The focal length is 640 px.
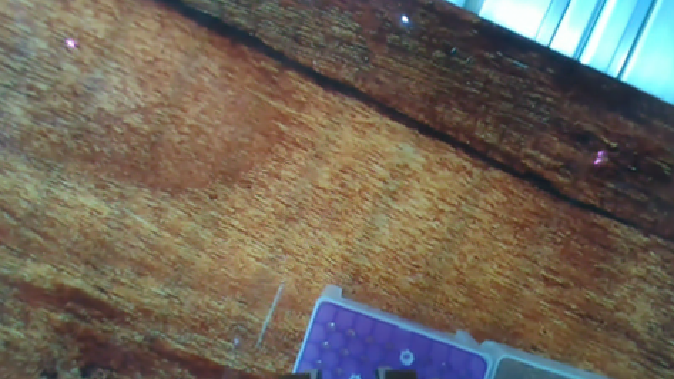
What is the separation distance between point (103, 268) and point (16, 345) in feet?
0.196

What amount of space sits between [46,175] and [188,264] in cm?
8.6

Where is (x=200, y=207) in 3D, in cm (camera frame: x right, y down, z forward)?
(-7.0, 0.9, 33.3)

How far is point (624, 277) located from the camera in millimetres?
323

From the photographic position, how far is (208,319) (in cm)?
33.2

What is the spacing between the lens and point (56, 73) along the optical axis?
1.102 feet

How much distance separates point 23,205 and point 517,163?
0.254 m

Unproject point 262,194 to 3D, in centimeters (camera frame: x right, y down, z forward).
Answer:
(-3.8, 0.3, 33.1)

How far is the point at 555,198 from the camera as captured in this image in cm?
32.5

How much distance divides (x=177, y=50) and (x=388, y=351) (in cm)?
18.4

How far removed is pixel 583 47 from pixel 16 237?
30.6 cm

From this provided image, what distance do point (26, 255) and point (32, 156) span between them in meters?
0.051

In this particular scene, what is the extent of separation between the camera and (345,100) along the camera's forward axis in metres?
0.330

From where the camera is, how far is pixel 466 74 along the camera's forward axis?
0.327 meters

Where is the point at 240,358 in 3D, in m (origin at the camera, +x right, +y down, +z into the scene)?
(-0.050, 0.087, 0.331)

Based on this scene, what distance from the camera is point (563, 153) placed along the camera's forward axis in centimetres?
32.5

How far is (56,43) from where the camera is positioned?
0.336 meters

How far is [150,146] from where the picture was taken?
0.334 meters
